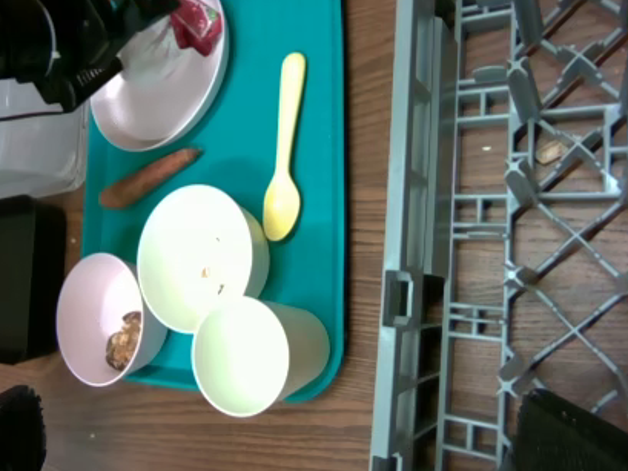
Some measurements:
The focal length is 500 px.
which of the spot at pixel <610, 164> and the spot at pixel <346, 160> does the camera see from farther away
the spot at pixel <346, 160>
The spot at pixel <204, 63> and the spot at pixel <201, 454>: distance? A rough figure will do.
36 cm
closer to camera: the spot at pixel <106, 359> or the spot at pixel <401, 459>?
the spot at pixel <401, 459>
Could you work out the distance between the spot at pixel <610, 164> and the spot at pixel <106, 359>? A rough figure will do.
44 cm
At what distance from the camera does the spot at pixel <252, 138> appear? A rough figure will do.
44 cm
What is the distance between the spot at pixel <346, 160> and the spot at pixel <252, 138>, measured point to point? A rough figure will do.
9 cm
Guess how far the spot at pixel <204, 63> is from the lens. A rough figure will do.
47 cm
